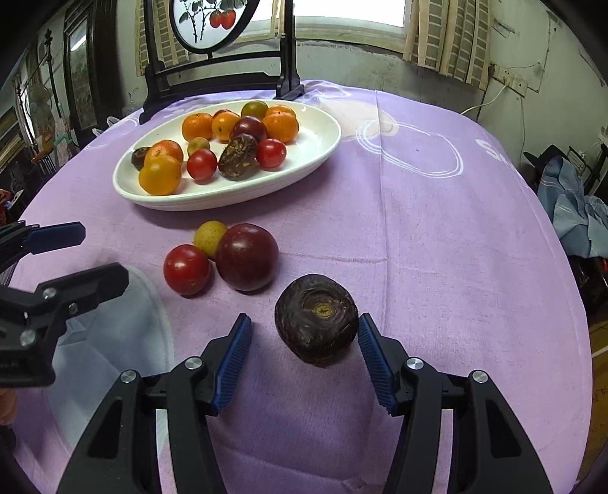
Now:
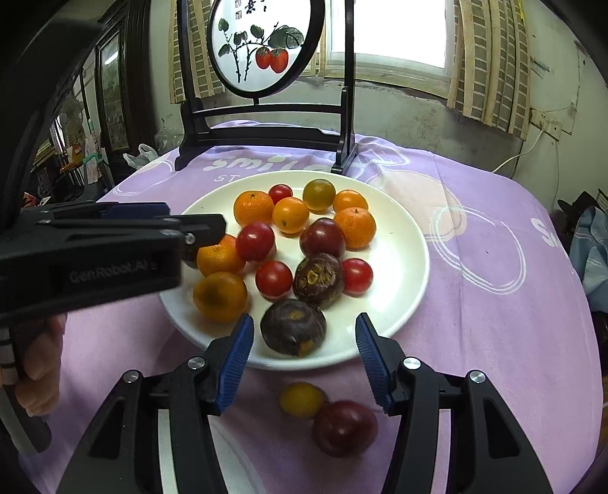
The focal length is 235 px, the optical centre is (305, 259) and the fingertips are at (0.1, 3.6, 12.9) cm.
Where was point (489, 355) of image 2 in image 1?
[413, 213]
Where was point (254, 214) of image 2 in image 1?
[197, 127]
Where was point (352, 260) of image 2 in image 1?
[268, 141]
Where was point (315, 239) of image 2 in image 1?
[239, 130]
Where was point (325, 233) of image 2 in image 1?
[248, 125]
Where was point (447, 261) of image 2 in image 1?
[369, 150]
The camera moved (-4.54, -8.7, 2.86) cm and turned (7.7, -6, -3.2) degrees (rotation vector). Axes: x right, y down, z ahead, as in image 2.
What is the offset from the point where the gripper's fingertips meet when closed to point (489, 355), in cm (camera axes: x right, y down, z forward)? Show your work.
In image 1: (413, 213)
Lens distortion: too large to triangulate
Depth by eye ~ 14.1 cm
Right of the camera ~ 15.7 cm
Down from the camera ~ 8.2 cm
From the fingertips = (right, down, depth) - fingertips = (15.7, 8.2, 14.1) - (0.1, 3.6, 12.9) = (15.6, 4.6, 1.2) cm
Would closing now pinch that exact spot? no
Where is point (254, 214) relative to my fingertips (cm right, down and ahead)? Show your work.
In image 1: (197, 127)
Lens distortion: too large to triangulate
Depth by eye ~ 23.6 cm
Right of the camera ~ -5.3 cm
Down from the camera ~ -4.7 cm
From the fingertips = (right, down, depth) - fingertips = (-5.3, -4.7, 23.6) - (0.1, 3.6, 12.9) = (-5.4, -8.3, 10.7) cm
Would closing now pinch that exact spot? no
